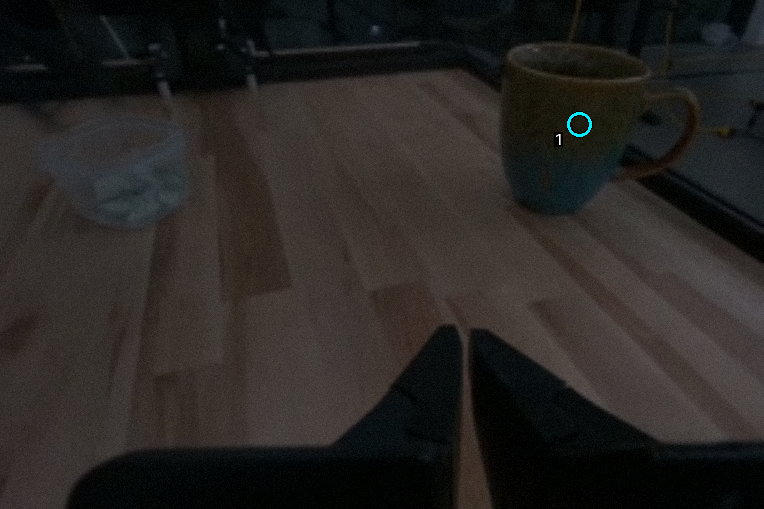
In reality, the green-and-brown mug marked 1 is fifteen centimetres wide.
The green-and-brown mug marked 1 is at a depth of thirty-two centimetres.
